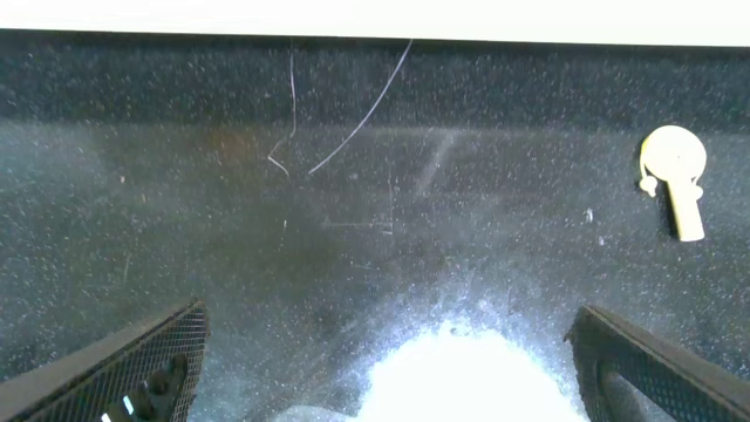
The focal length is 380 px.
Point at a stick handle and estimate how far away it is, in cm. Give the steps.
Position in the image: (686, 212)
Endpoints: (681, 181), (693, 240)
Apparent size = sqrt((693 - 681)^2 + (240 - 181)^2) = 60 px
Real size: about 5.1 cm
Depth = focal length * real size / apparent size = 380 * 5.1 / 60 = 32.3 cm
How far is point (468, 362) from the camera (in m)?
0.291
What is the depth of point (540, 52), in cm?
36.0
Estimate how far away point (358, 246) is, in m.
0.313
